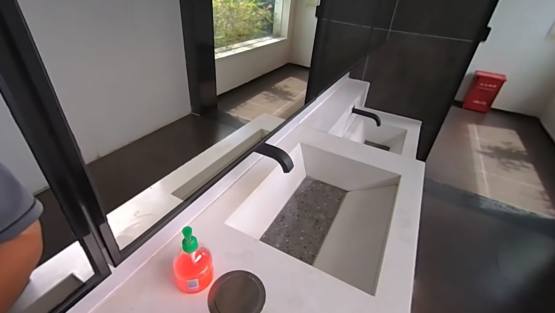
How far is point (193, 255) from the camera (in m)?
0.533
